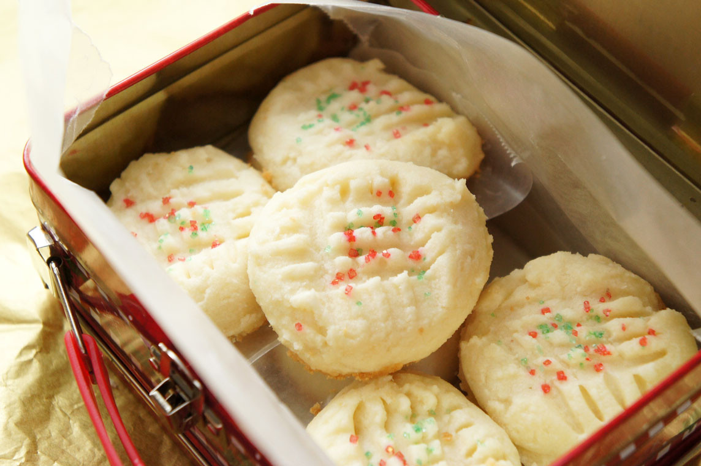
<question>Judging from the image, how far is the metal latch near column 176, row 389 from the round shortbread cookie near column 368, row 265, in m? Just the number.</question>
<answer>0.054</answer>
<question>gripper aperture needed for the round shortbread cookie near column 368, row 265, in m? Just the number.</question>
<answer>0.057</answer>
